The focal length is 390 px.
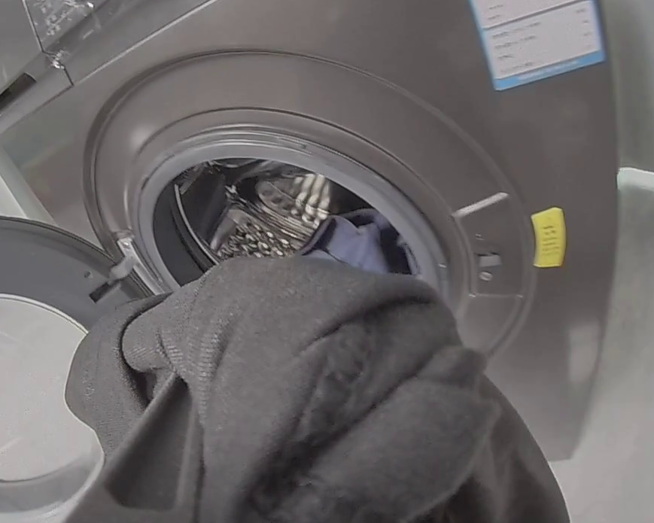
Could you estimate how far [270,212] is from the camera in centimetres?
74.4

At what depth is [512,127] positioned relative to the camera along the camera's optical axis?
0.227 meters

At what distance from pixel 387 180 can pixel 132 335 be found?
0.738ft

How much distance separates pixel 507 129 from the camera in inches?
8.98

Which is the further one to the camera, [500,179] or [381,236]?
[381,236]

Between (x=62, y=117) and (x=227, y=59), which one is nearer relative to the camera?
(x=227, y=59)

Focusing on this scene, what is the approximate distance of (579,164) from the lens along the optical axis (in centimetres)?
23.4

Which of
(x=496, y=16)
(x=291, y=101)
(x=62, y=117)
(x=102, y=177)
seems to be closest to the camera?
(x=496, y=16)

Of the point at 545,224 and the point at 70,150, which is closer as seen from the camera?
the point at 545,224

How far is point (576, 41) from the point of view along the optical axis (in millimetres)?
181

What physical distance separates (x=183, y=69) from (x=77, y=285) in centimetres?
28.9

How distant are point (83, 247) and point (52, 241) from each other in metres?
0.038

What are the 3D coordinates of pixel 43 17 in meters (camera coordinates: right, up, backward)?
(-0.220, 0.186, -0.212)

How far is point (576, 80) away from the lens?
19.6 cm

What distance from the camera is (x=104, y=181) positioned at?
36.3 centimetres

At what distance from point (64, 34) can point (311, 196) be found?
1.688ft

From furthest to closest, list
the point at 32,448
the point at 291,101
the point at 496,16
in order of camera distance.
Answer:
the point at 32,448, the point at 291,101, the point at 496,16

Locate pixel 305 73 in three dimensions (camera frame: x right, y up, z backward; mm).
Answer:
(-10, 119, -232)

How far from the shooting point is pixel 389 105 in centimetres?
23.8

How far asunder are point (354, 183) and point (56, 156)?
314 millimetres

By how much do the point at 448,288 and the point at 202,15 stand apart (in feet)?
0.933

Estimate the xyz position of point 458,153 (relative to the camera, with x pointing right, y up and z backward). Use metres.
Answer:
(0.088, 0.066, -0.253)

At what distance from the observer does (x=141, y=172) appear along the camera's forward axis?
1.117ft
